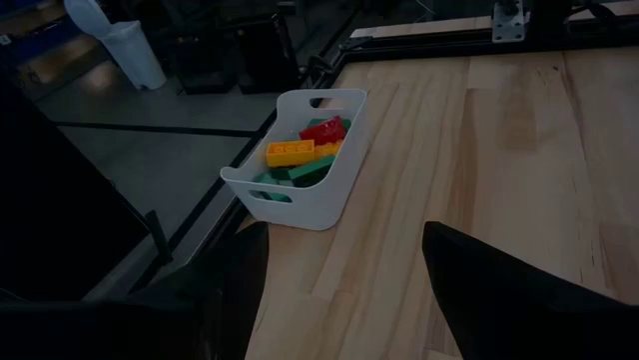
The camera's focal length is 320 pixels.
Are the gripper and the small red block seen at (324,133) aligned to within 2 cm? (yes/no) no
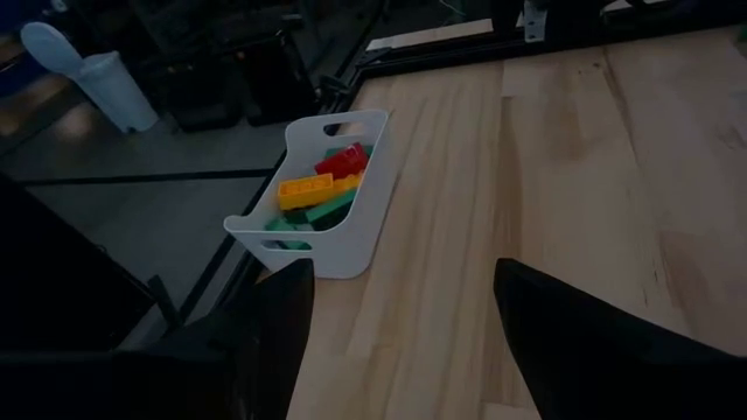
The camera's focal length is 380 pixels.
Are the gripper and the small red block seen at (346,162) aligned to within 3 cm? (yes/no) no
